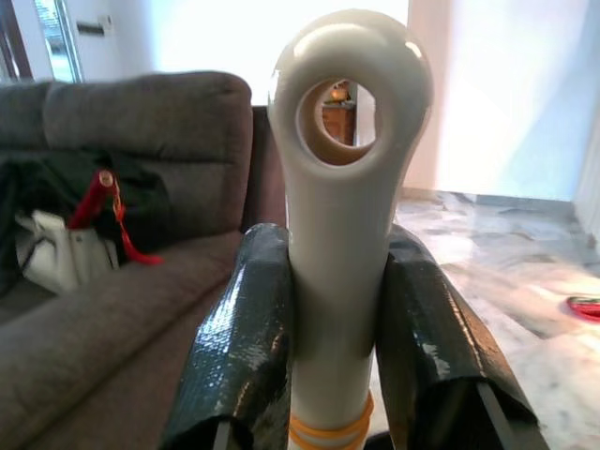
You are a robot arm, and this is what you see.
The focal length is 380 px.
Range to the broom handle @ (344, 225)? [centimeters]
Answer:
about 6.7 cm
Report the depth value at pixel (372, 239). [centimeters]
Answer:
about 7.0 cm
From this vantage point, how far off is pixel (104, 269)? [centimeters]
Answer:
about 85.4 cm
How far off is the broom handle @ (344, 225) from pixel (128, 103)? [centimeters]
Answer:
about 102.0 cm
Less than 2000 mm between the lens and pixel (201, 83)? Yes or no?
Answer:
yes
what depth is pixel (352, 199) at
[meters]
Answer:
about 0.065 m
